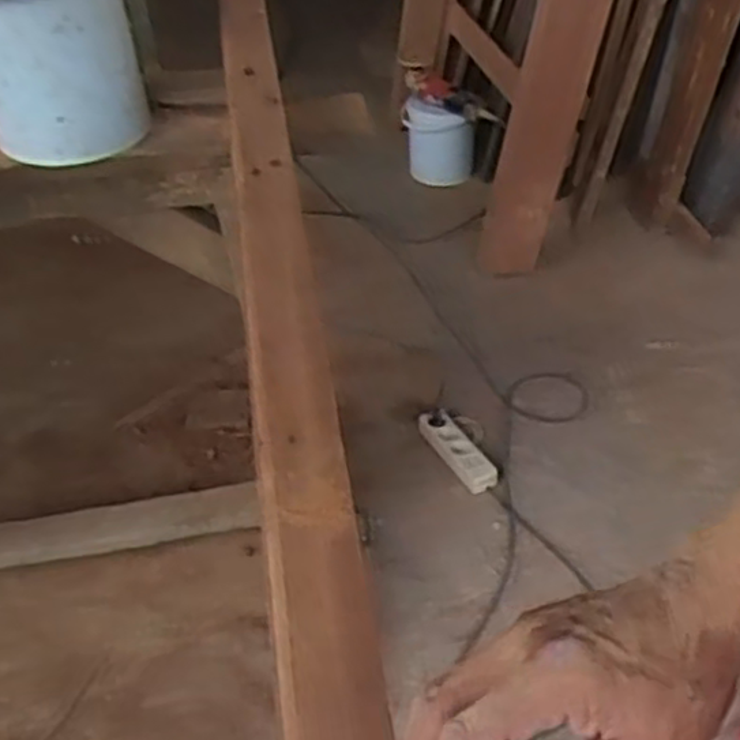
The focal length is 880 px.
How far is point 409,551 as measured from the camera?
1546mm

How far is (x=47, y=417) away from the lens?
1.89 metres

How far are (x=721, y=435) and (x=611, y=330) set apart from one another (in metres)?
0.37

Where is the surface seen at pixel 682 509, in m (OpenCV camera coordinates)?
(0.566, 0.252, 1.547)

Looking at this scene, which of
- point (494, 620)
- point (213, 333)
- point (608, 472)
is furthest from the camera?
point (213, 333)

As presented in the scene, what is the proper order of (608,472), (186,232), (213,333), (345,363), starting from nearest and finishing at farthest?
(186,232)
(608,472)
(345,363)
(213,333)

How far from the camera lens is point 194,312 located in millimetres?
2082

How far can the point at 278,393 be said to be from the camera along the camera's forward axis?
1.884ft

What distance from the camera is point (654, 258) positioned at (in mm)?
2064

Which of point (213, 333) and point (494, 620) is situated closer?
point (494, 620)

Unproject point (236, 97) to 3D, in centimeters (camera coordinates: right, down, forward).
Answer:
(-13.3, -27.3, 92.1)

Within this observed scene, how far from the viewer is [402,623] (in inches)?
58.05

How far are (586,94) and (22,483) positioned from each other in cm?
138.6

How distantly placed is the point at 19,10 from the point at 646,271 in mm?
1499

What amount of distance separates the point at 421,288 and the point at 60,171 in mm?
1106

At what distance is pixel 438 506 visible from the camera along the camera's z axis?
1.60m

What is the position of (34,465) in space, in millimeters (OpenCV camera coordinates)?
(-628, 183, 1713)

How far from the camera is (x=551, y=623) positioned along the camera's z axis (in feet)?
1.11

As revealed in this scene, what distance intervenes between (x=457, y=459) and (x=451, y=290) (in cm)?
53.4

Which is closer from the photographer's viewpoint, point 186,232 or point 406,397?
point 186,232

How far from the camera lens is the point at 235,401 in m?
1.84

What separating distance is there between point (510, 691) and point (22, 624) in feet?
4.46
